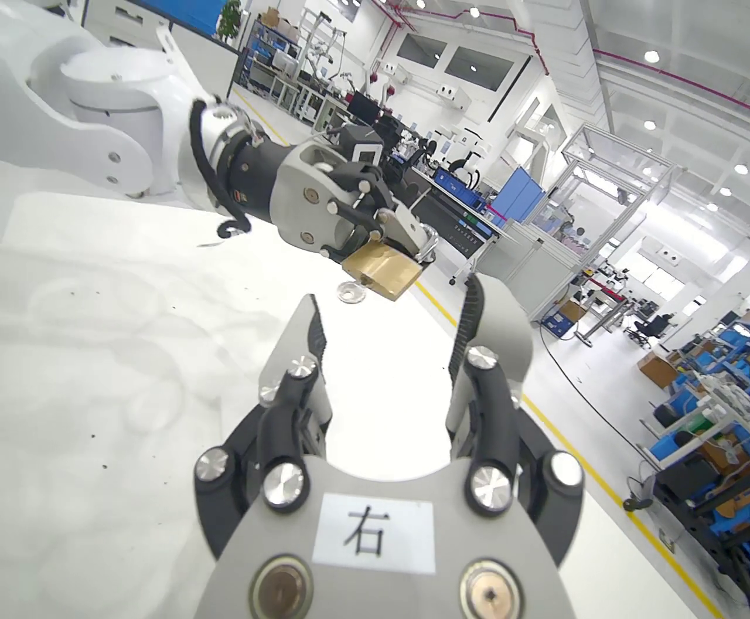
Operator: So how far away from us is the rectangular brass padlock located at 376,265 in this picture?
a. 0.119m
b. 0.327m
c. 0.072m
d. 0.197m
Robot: d.
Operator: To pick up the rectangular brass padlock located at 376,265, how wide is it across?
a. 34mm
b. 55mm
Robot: a.
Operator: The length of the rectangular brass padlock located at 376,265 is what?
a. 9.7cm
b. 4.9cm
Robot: b.
